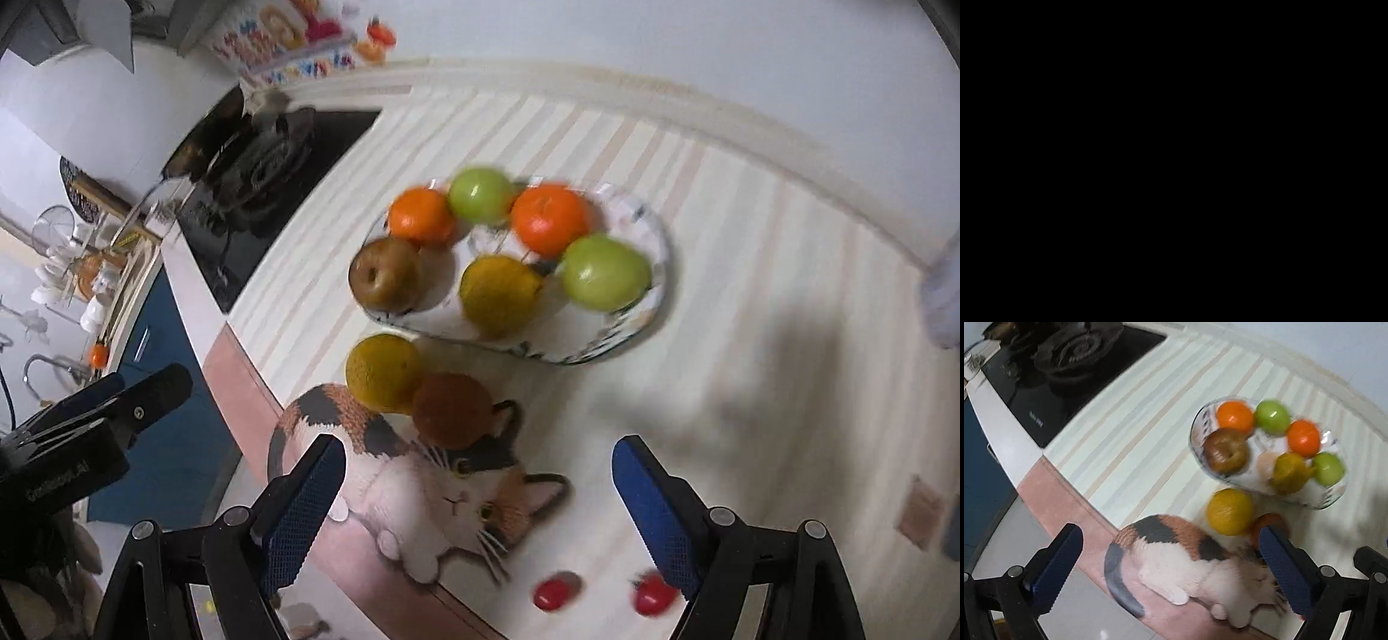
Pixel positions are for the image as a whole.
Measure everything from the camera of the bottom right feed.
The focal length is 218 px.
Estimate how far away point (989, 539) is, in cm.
105.5
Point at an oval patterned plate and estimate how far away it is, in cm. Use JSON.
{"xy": [1199, 434], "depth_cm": 33.6}
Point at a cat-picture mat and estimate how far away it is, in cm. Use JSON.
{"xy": [1186, 561], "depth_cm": 27.6}
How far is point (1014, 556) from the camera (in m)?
1.010
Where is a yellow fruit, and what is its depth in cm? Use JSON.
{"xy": [1229, 512], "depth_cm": 24.7}
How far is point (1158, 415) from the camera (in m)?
0.383
